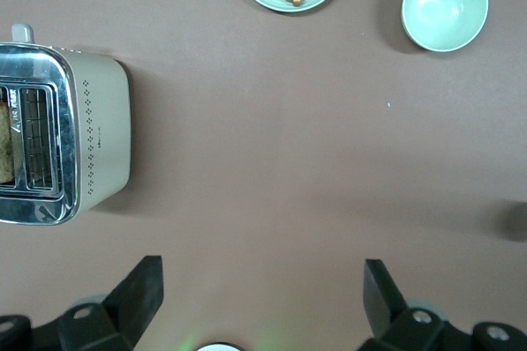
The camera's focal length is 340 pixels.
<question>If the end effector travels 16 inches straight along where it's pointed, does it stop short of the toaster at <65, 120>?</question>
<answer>No</answer>
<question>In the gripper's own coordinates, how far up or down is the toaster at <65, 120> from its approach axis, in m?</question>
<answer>0.074 up</answer>
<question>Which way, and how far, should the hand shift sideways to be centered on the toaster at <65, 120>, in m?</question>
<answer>0.284 to the left</answer>
